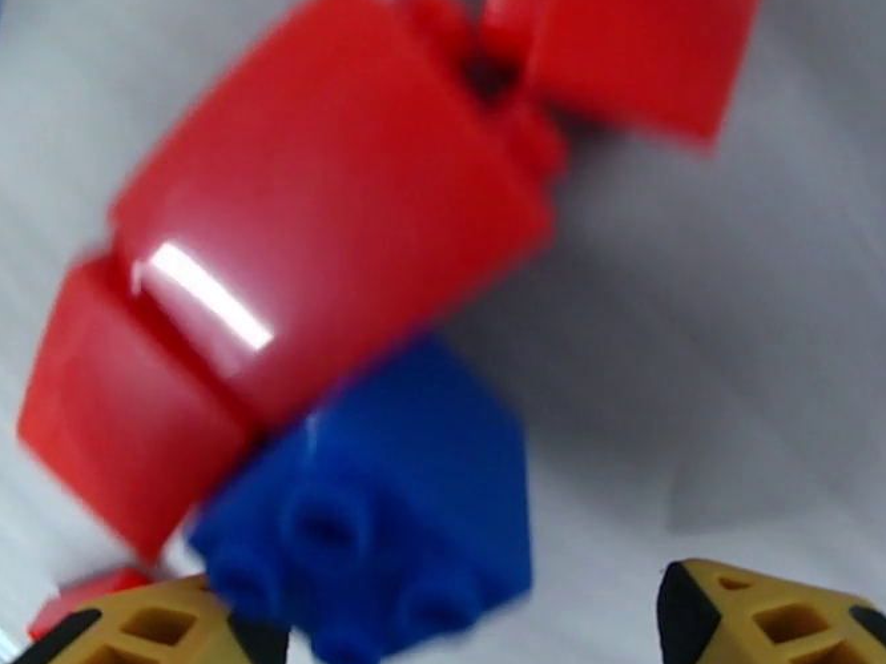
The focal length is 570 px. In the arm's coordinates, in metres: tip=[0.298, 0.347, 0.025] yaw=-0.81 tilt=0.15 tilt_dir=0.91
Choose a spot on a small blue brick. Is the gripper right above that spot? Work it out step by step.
Small blue brick: pixel (382, 507)
Spot straight below the gripper: (497, 548)
Gap right in the picture ~ -0.011 m
Gap up in the picture ~ 0.041 m
Picture right, in the arm's axes = (cos(yaw), sin(yaw)) = (cos(-0.81), sin(-0.81)) = (0.689, -0.724)
Picture up, in the arm's axes = (-sin(yaw), cos(yaw)) = (0.724, 0.689)
Move = gap right * picture right + gap up * picture up = -0.011 * (0.689, -0.724) + 0.041 * (0.724, 0.689) = (0.022, 0.036) m
New position = tip + move = (0.298, 0.347) + (0.022, 0.036) = (0.320, 0.383) m
Distance to move = sqrt(0.022**2 + 0.036**2) = 0.042 m
Lined up (within 0.02 m)? 0.042 >= 0.02, so no
